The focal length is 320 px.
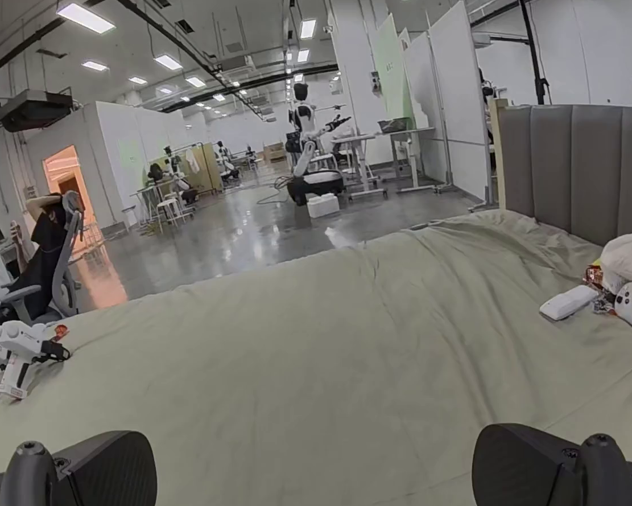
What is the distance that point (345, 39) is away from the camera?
5067 millimetres

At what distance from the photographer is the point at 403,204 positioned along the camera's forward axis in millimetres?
3210

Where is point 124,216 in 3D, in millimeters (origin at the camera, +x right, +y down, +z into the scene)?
(-3797, -776, 5698)

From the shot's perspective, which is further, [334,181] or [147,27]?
[147,27]

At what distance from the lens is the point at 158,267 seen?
3207 mm

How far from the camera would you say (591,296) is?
45.7 centimetres

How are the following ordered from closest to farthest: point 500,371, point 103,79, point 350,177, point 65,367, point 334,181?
1. point 500,371
2. point 65,367
3. point 334,181
4. point 350,177
5. point 103,79

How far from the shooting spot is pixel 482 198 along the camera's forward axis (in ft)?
8.514

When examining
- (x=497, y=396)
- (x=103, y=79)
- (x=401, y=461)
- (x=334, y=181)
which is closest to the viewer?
(x=401, y=461)

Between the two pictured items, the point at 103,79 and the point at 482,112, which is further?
the point at 103,79

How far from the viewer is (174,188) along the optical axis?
19.341ft

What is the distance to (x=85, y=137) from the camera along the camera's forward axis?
5.305 meters

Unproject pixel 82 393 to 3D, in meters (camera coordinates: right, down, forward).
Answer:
(-0.501, 0.288, 0.526)

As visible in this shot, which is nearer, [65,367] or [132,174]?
[65,367]

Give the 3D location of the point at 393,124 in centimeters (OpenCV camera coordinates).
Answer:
(87.8, -146.8, 345.1)

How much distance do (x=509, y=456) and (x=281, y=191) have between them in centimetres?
533.0

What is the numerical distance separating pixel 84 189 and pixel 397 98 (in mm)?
6186

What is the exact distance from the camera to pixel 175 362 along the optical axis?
1.926ft

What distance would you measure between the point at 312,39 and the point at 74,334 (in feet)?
24.852

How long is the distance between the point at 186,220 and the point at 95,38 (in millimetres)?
4520

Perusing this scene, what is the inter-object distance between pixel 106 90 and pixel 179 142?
2.274 meters

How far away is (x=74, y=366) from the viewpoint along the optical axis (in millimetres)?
636

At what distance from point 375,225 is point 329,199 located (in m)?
0.789
